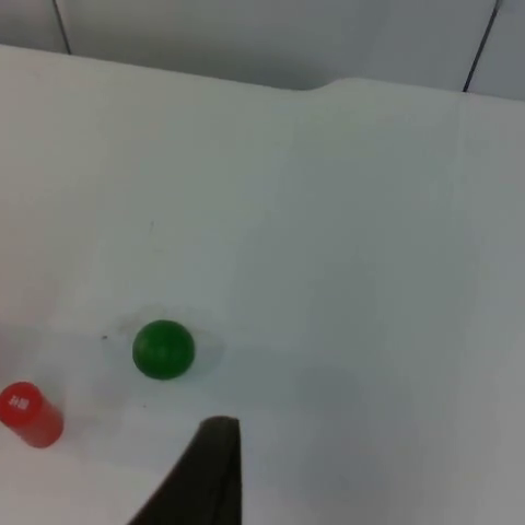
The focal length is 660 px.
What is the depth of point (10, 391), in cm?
42.7
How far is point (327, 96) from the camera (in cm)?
65.1
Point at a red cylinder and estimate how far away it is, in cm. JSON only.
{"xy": [22, 409], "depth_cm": 42.2}
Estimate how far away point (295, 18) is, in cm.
61.1
